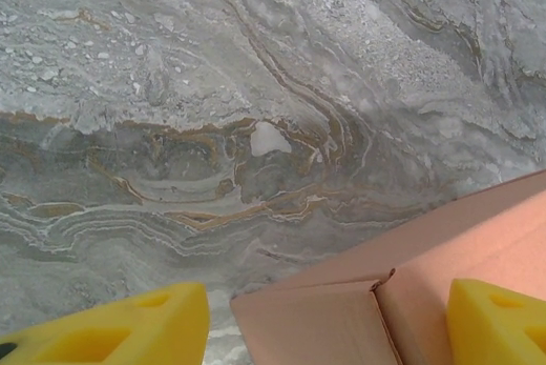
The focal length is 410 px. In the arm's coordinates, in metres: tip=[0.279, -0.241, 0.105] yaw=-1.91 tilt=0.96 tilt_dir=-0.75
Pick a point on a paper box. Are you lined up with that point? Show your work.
Paper box: pixel (349, 330)
Going straight down, the gripper lands at: (215, 313)
Offset right in the image ≈ 0.013 m
Offset up in the image ≈ -0.006 m
Image right, in the arm's axes = (cos(yaw), sin(yaw)) = (cos(-1.91), sin(-1.91)) = (-0.333, -0.943)
Image up, in the arm's axes = (-sin(yaw), cos(yaw)) = (0.943, -0.333)
Move = offset right × image right + offset up × image up = 0.013 × (-0.333, -0.943) + (-0.006) × (0.943, -0.333) = (-0.010, -0.010) m
Target = tip + move = (0.279, -0.241) + (-0.010, -0.010) = (0.269, -0.251) m
Length of the move = √((-0.010)² + (-0.010)²) = 0.014 m
Lined up (within 0.02 m)? 0.014 < 0.02, so yes
